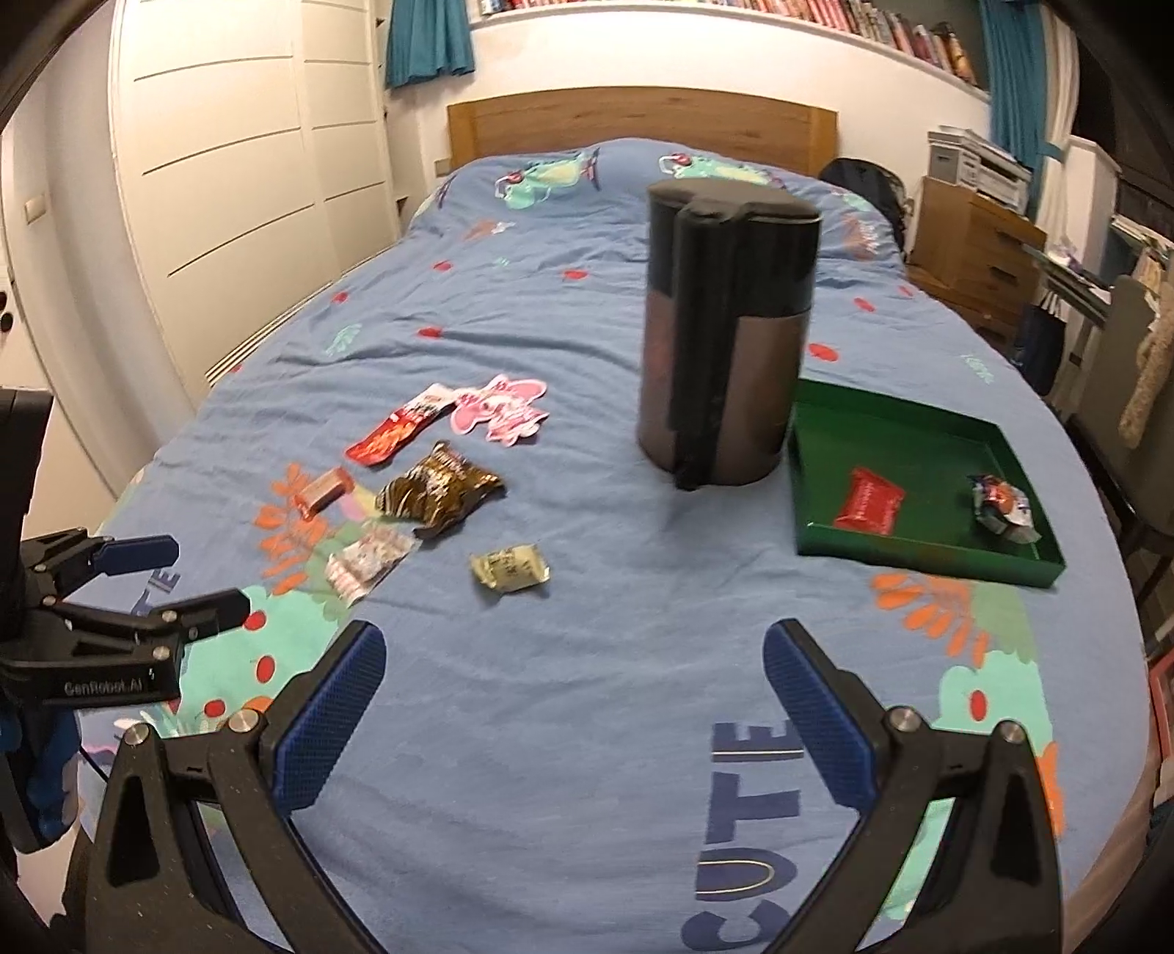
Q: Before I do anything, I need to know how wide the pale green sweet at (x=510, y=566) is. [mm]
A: about 31 mm
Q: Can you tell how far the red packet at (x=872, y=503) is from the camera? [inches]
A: about 12.8 in
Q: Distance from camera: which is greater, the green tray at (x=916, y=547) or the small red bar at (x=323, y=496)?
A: the small red bar
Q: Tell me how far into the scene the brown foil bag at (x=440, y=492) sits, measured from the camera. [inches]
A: about 13.5 in
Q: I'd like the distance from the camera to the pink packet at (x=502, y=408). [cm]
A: about 43.0 cm
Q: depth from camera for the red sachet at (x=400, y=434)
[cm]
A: about 43.6 cm
